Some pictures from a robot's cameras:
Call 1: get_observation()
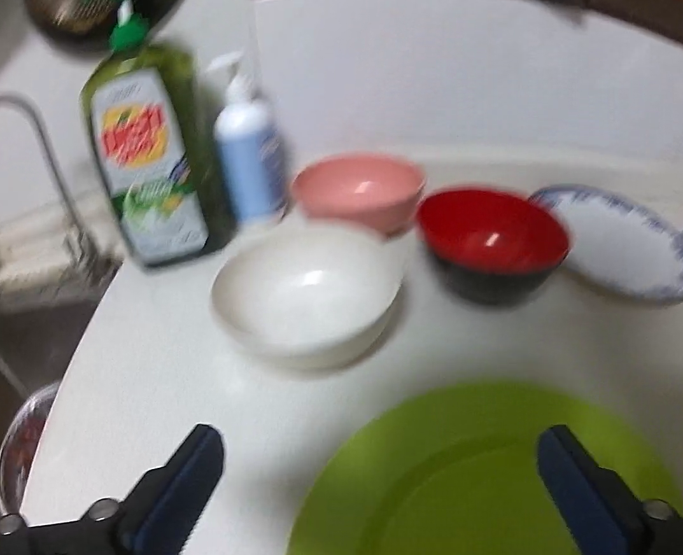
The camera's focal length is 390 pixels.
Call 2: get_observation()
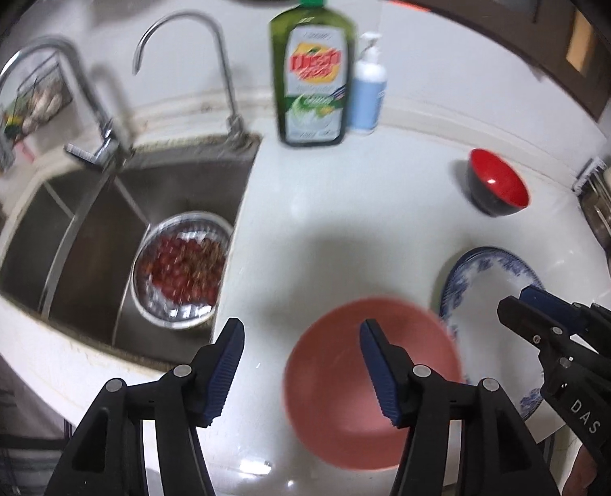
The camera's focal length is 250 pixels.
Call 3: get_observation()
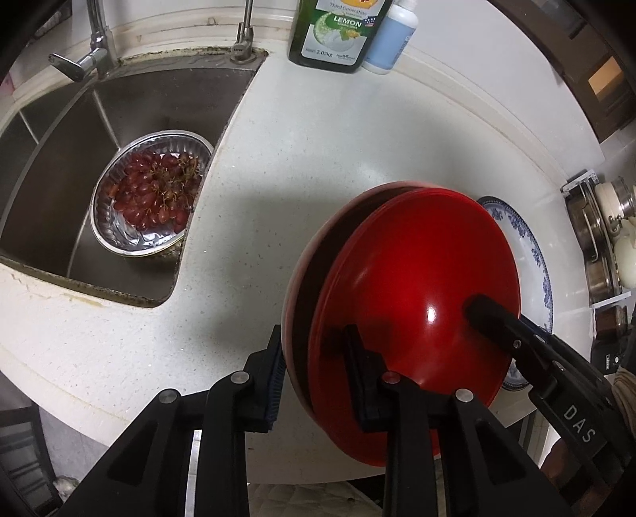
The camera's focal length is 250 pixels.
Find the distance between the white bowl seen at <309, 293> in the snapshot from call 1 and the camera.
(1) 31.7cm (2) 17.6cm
(1) 31.7cm
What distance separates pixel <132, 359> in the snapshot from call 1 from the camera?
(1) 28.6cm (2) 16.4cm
(1) 28.6cm
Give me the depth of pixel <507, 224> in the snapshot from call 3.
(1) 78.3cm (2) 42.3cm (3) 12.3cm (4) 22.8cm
(4) 22.8cm
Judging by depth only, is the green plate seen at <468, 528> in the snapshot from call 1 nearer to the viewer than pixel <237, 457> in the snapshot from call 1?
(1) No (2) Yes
(2) Yes
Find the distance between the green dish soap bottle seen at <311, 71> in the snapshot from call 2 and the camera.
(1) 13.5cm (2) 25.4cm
(2) 25.4cm
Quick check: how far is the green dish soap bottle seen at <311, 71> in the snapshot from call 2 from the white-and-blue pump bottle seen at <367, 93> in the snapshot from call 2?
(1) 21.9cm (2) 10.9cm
(2) 10.9cm
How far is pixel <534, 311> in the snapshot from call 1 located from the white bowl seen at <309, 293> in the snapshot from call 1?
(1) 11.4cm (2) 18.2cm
(2) 18.2cm
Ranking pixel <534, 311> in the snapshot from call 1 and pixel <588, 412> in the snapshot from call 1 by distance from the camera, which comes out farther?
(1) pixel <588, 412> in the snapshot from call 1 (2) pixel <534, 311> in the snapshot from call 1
(2) pixel <534, 311> in the snapshot from call 1
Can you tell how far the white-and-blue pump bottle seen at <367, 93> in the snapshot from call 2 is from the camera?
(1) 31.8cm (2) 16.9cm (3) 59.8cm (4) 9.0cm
(1) 31.8cm
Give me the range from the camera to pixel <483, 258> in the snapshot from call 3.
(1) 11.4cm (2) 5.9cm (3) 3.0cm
(1) 11.4cm
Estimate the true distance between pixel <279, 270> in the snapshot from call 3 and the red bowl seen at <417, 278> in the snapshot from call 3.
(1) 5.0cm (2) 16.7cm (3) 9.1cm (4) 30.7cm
(3) 9.1cm
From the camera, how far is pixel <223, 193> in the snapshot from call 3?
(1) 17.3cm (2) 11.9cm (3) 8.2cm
(1) 17.3cm
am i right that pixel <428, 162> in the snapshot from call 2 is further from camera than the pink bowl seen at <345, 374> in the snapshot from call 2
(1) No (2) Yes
(2) Yes
